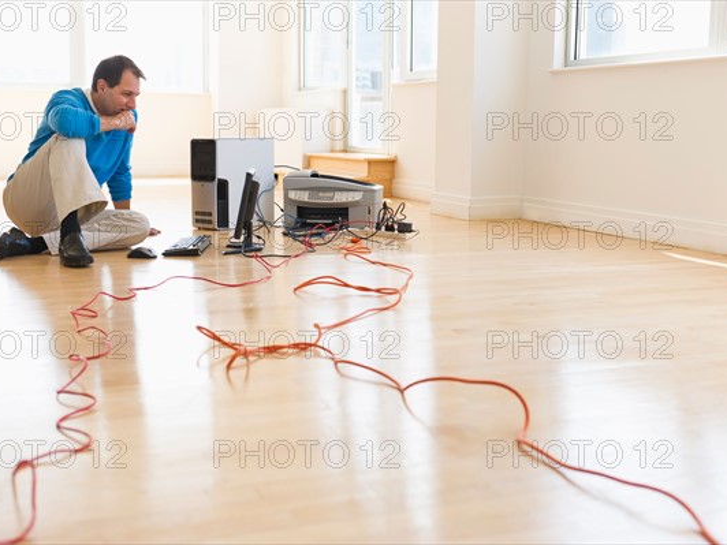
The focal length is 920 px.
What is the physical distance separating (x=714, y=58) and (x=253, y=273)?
1.98m

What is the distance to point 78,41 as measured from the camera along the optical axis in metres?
8.12

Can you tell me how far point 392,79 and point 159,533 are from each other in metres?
5.47

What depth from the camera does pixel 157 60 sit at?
28.0 ft

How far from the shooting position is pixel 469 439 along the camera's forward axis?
4.83ft

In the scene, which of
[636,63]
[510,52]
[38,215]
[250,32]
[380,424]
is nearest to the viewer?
[380,424]

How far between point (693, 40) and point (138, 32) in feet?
19.1

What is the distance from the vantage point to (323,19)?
766 centimetres

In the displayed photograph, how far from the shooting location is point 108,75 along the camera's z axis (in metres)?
3.19

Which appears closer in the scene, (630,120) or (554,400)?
(554,400)

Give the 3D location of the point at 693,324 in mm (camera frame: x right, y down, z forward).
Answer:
(831, 131, 2339)

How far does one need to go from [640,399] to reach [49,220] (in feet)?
7.70

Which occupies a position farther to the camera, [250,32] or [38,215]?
[250,32]

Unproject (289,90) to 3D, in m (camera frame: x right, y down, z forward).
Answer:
(-0.68, -1.66, 8.41)

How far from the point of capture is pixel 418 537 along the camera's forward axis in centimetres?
111

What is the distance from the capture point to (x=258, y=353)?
77.9 inches

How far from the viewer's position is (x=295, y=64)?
8.29 m

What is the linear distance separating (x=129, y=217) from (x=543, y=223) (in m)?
2.16

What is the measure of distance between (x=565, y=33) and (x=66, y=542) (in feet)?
13.1

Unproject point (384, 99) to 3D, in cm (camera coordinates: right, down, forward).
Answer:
(15, -121, 642)

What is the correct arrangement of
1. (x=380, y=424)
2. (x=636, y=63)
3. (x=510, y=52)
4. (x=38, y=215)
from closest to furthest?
(x=380, y=424), (x=38, y=215), (x=636, y=63), (x=510, y=52)

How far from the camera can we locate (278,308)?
247 cm

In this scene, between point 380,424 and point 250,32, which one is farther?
point 250,32
